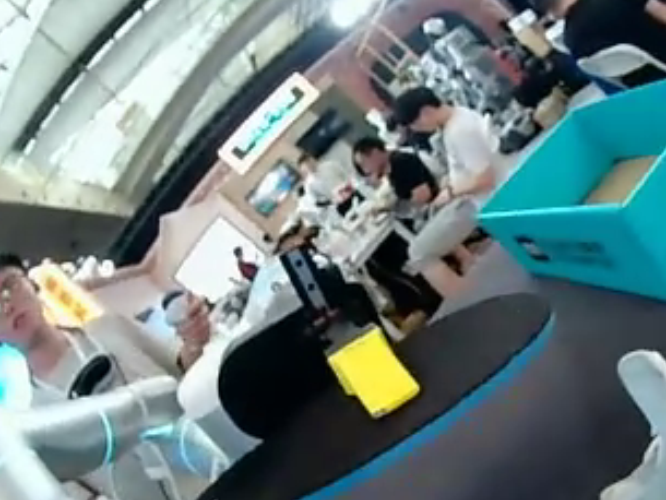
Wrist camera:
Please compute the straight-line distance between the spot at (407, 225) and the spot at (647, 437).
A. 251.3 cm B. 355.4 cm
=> A. 251.3 cm
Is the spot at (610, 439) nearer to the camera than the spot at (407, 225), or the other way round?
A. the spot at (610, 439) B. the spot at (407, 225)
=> A. the spot at (610, 439)
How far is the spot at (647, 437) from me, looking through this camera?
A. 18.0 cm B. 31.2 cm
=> B. 31.2 cm
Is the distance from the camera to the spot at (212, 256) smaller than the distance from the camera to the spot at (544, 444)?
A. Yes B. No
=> B. No
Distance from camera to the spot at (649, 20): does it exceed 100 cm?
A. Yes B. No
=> A. Yes
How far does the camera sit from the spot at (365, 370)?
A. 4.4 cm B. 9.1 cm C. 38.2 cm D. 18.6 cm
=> D. 18.6 cm
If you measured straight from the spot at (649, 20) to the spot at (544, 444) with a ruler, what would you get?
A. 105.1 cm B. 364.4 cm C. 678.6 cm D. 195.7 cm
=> D. 195.7 cm
